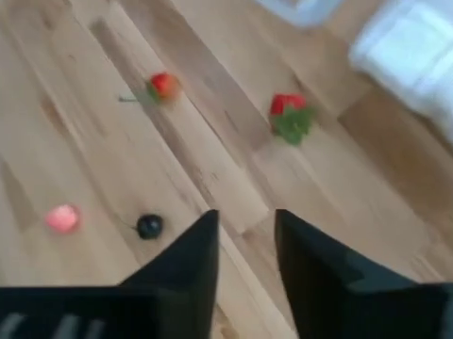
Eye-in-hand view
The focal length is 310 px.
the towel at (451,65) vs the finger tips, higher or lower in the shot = higher
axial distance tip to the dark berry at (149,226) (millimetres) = 148
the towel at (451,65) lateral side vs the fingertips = right
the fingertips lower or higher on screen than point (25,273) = higher
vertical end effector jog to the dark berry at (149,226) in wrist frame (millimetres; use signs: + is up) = -91
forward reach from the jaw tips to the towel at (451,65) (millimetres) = 108
